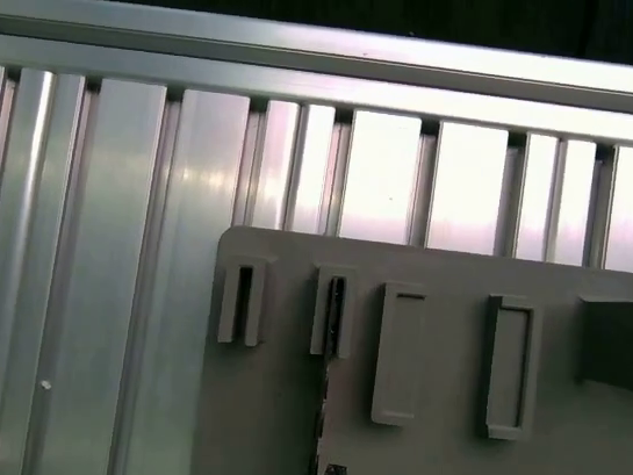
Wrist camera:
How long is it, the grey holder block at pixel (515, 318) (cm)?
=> 5.9 centimeters
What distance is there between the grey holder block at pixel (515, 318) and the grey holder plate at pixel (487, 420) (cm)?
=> 4.4 centimeters
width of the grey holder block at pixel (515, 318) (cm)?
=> 2.1 centimeters
